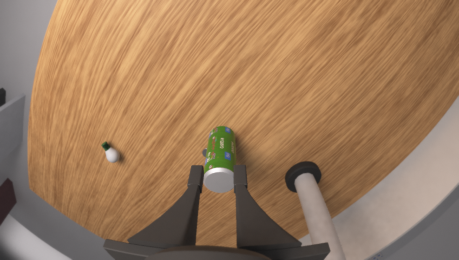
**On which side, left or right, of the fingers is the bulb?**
left

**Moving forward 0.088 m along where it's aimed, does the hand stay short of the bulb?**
yes

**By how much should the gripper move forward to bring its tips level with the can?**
0.131 m

